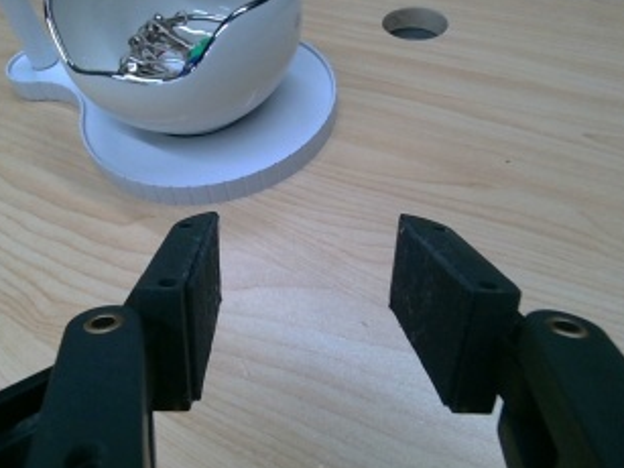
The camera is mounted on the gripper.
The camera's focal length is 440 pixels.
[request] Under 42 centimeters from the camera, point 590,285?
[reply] Yes.
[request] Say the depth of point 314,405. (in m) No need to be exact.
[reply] Around 0.18 meters.
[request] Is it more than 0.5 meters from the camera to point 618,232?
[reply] No.
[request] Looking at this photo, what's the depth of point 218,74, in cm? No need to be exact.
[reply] About 20 centimeters.
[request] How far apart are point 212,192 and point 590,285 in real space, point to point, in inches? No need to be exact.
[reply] Roughly 7 inches.
